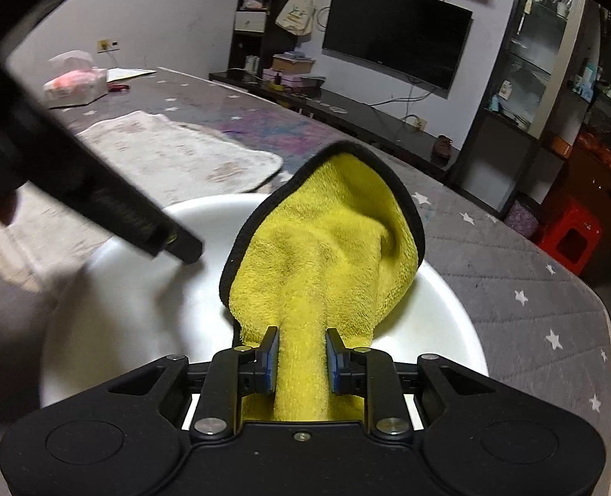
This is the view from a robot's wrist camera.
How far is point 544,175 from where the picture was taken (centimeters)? Roughly 150.9 cm
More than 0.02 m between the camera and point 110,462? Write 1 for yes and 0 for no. 1
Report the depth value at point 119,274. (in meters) Roughly 0.149 m
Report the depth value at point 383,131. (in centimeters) Roughly 173.6 cm
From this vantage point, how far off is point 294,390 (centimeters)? Roughly 10.6 cm
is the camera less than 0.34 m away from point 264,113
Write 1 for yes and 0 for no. 0
